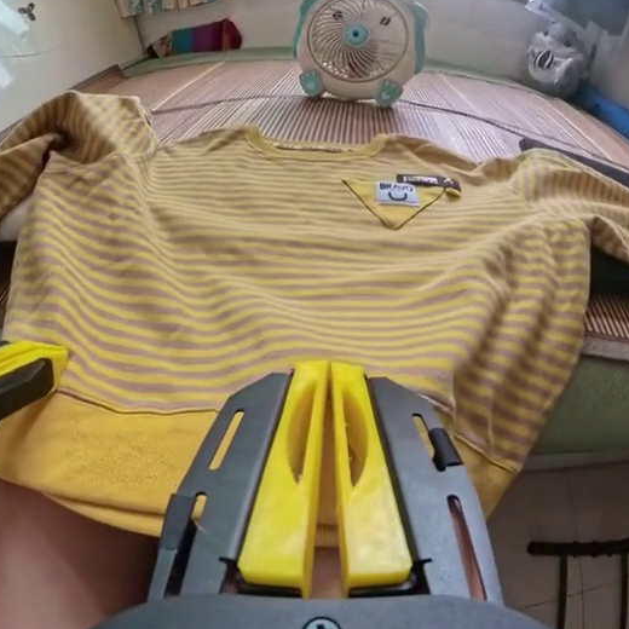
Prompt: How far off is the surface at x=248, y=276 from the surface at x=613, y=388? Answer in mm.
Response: 472 millimetres

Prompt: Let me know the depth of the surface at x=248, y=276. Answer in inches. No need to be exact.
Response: 15 inches

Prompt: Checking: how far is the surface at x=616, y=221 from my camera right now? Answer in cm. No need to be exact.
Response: 40 centimetres

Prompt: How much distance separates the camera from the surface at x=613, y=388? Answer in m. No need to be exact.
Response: 0.31 metres

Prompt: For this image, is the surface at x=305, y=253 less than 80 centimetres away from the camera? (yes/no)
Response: Yes

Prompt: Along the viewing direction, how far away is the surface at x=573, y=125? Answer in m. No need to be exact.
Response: 0.98 metres

